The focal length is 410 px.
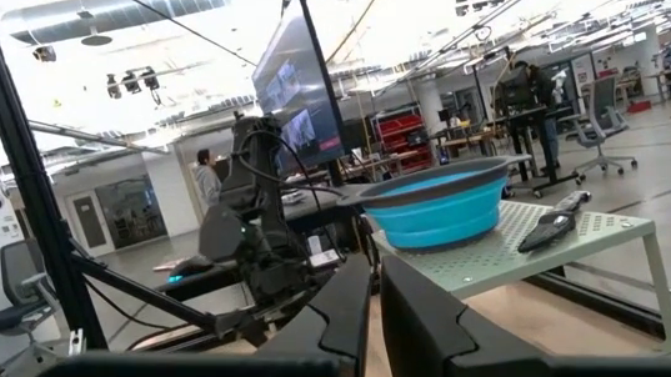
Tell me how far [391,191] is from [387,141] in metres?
4.002

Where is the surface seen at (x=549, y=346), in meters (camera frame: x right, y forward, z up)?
(0.249, 0.460, -0.184)

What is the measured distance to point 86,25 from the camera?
286.2cm

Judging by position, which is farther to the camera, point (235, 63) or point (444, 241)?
point (235, 63)

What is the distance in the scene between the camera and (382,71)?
14.610 feet

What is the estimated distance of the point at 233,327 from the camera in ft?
1.762

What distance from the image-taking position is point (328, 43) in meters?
4.295

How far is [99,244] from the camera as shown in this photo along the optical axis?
4.211 metres

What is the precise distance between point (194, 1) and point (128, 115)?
65.23 inches

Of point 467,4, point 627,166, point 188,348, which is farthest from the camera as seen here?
point 467,4

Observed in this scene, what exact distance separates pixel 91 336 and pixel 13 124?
37.5 centimetres

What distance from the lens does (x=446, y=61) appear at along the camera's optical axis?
4587 millimetres

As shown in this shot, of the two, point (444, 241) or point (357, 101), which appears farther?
point (357, 101)

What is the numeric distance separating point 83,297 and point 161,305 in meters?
0.130

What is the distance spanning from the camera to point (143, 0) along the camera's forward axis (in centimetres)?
301.4

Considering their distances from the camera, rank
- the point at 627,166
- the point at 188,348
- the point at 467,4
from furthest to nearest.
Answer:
the point at 467,4 → the point at 627,166 → the point at 188,348

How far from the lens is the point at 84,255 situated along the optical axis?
70.8cm

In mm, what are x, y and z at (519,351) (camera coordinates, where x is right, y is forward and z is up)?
(26, 57, -24)

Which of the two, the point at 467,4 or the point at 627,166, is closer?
the point at 627,166

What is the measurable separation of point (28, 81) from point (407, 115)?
3781 millimetres

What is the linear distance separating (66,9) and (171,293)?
2.639 metres

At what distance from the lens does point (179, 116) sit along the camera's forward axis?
14.140ft

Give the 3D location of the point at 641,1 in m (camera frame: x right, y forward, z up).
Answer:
(3.427, 4.559, 2.089)
